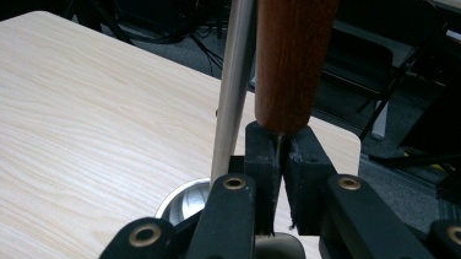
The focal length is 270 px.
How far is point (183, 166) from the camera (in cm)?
40.8
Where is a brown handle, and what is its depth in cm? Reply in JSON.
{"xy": [298, 0], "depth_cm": 6.3}
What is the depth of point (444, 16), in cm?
83.3
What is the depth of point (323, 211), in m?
0.08
